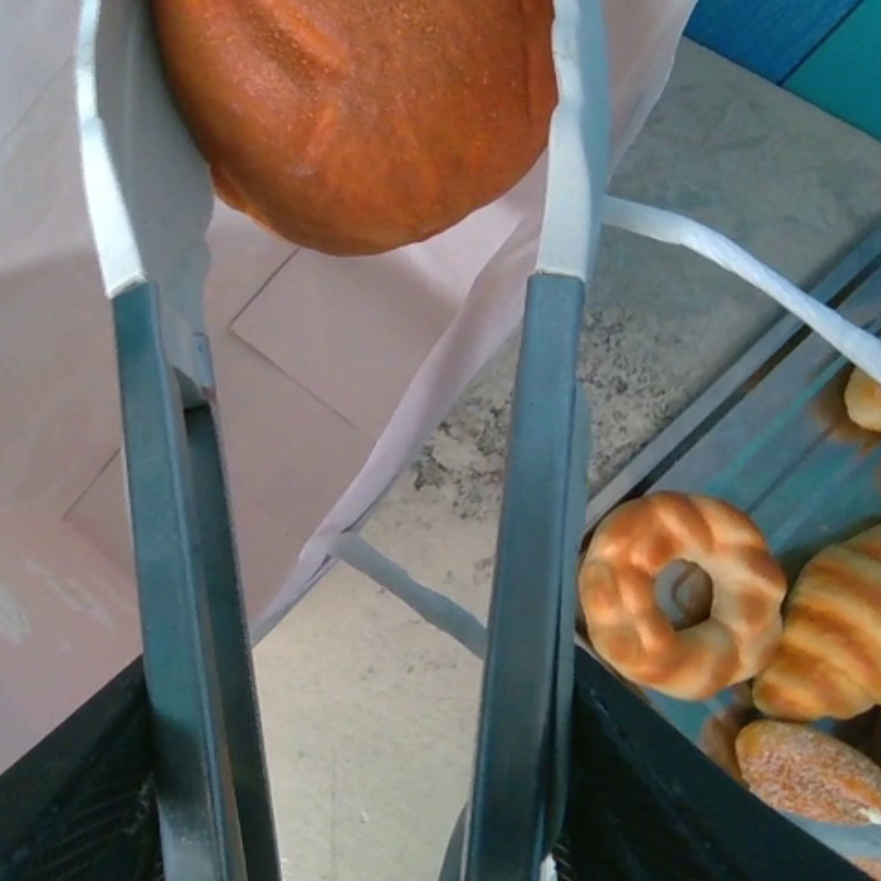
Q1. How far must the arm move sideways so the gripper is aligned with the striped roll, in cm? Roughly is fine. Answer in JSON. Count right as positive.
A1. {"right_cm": 24}

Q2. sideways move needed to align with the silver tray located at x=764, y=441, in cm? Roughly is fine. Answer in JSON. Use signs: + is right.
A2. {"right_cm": 23}

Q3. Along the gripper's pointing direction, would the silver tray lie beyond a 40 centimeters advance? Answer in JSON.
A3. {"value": false}

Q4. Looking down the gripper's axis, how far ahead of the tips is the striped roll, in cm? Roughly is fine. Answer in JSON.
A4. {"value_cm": 19}

